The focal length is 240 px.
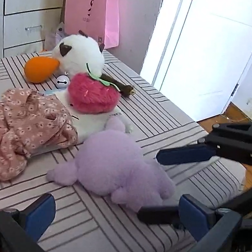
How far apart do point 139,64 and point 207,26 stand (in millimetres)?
364

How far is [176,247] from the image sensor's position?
0.203m

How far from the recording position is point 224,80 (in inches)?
53.93

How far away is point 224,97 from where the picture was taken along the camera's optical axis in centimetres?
152.5

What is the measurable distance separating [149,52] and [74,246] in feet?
2.579

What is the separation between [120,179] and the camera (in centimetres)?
21.1

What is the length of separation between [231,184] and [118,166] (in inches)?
6.27

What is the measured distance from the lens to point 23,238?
0.068 metres

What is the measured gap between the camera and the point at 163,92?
42.41 inches

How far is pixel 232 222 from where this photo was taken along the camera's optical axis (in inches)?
3.32

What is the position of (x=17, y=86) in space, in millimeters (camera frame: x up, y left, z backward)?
(59, 155, -322)

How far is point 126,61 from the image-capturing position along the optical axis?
0.941m

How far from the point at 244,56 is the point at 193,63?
0.503 metres

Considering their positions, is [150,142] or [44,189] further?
[150,142]

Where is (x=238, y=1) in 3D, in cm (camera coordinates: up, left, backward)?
(59.5, -53.3, -94.2)

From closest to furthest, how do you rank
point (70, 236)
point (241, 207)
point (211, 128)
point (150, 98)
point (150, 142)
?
point (241, 207)
point (70, 236)
point (150, 142)
point (150, 98)
point (211, 128)

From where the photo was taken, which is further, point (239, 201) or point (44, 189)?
point (44, 189)

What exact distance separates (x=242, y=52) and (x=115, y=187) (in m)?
1.359

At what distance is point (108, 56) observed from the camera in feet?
1.542

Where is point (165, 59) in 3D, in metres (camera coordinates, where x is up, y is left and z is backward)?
(0.266, -0.158, -0.933)

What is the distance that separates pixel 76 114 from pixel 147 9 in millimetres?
662

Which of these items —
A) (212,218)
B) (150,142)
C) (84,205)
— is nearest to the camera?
(212,218)

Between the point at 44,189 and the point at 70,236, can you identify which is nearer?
the point at 70,236
